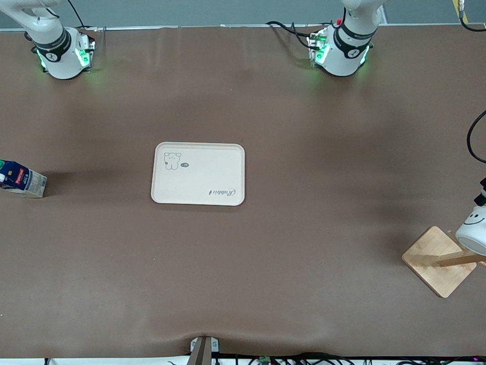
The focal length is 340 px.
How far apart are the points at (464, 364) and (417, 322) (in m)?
0.153
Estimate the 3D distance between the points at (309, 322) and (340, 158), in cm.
54.0
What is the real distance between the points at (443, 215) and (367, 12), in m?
0.672
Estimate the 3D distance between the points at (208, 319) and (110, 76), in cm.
93.1
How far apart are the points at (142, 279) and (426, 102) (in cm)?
116.8
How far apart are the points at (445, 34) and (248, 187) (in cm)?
102.9
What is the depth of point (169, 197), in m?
1.110
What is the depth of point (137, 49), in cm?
132.5
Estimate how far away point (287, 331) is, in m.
0.959
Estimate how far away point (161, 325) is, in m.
0.972
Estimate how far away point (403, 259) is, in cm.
102.8
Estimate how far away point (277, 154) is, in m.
1.159
